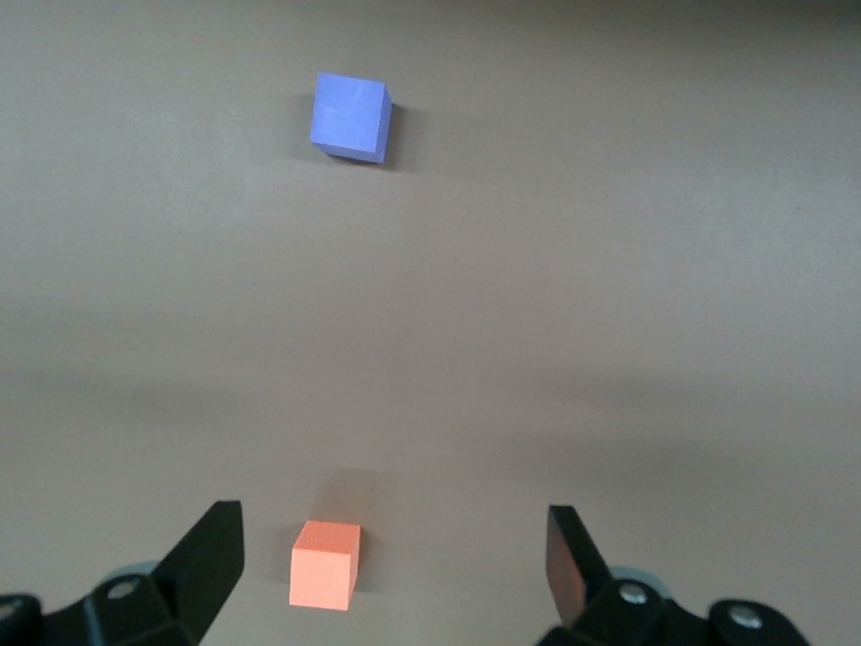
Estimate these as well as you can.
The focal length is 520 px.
Which way should the end effector shift to line up with the orange block at column 324, row 564, left or right? Tell me briefly.
Left, judging by the image.
Which way to the blue block at column 351, row 120 from the tool tip, left or right? Tell me briefly.
From what I can see, left.
Teleop check: in the wrist view, should I jog up or down to line up with the orange block at column 324, row 564, and how far, in millimeters? Tell me briefly.
Estimate: 223 millimeters down.
How far in front of the tool tip does the blue block at column 351, row 120 sit along the gripper's pointing direction, ignoring sideways offset, in millimeters? Tell me briefly.
321 millimeters.
